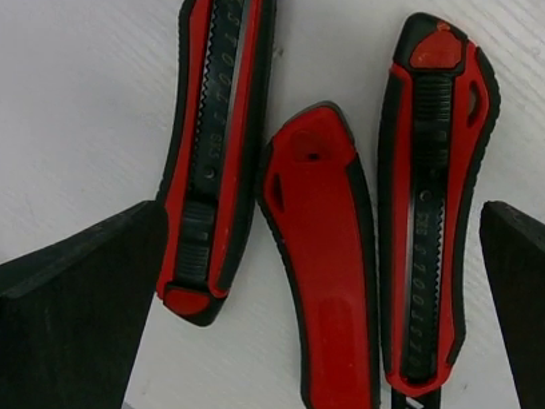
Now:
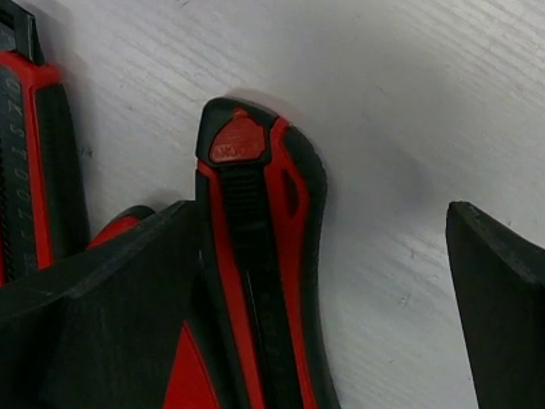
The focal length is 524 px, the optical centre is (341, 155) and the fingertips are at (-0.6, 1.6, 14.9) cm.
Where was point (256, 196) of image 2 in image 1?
[443, 102]
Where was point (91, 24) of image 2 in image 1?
out of view
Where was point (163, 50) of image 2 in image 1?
out of view
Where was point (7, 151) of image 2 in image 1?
[219, 36]
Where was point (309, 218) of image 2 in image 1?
[484, 127]
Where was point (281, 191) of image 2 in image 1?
[466, 100]
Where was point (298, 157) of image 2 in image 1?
[485, 72]
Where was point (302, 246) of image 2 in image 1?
[473, 152]
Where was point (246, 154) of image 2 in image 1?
[443, 63]
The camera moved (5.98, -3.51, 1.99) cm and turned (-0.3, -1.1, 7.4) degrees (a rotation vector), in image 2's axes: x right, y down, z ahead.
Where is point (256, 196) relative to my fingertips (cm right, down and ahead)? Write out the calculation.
Match in image 1: (443, 102)
Lens distortion: small
Corrected for the turn = (443, 102) rotated by (0.3, 1.1, -7.4) degrees = (446, 86)
Parallax in x = 446 - 256 = 190 px
Pixels from centre = 446 - 341 = 105 px
Depth = (focal length × move right - pixels from centre × move ahead) / parallax = (524 × 5.98 - 105 × 1.99) / 190 = (3133.52 - 208.95) / 190 = 2924.57 / 190 = 15.4 cm
Right of the camera = (x - centre x) × depth / focal length = (256 - 341) × 15.4 / 524 = -2.5 cm
Down from the camera = (y - centre y) × depth / focal length = (196 - 155) × 15.4 / 524 = 1.2 cm
From the fingertips = (right, down, depth) - fingertips = (-2.5, 1.2, 15.4) - (-0.6, 1.6, 14.9) = (-1.9, -0.4, 0.5) cm
Would closing now pinch that exact spot? maybe
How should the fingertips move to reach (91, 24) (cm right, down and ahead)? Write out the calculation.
Match in image 1: out of view, so can't triangulate
Depth by eye ≈ 16.0 cm
Right of the camera = (x - centre x) × depth / focal length = (91 - 341) × 16.0 / 524 = -7.6 cm
Down from the camera = (y - centre y) × depth / focal length = (24 - 155) × 16.0 / 524 = -4.0 cm
From the fingertips = (right, down, depth) - fingertips = (-7.6, -4.0, 16.0) - (-0.6, 1.6, 14.9) = (-7.0, -5.6, 1.1) cm
Would closing now pinch that exact spot? no
